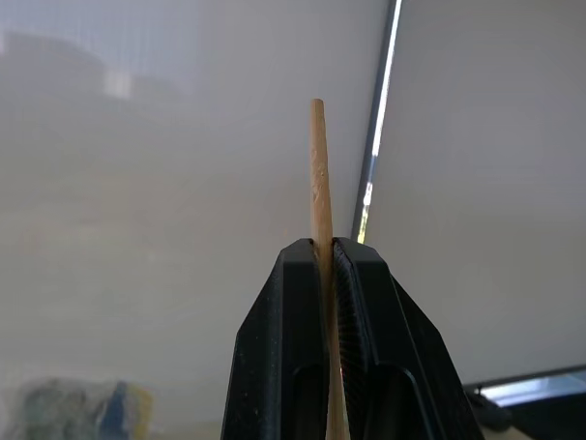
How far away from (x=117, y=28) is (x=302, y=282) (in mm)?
562

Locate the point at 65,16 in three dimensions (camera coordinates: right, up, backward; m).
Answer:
(-0.292, 0.261, -0.479)

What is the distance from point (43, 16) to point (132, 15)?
10.6cm

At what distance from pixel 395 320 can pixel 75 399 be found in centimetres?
56.4

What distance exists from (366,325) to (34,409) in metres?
0.545

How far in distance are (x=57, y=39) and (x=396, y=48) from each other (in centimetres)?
55.0

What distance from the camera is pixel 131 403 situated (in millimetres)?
531

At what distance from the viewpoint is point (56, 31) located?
47.8 centimetres

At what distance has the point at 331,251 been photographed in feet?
0.313

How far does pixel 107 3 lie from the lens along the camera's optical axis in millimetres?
495

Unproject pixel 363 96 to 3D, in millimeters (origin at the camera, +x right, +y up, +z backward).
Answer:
(124, 219, -674)

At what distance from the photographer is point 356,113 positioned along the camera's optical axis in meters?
0.674

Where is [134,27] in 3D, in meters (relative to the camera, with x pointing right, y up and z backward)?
(-0.215, 0.263, -0.513)

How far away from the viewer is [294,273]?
75 millimetres

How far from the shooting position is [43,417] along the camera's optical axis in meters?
0.444

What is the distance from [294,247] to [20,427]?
1.663 ft

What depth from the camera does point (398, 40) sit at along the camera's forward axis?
2.304 feet

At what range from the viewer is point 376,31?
66.4 centimetres
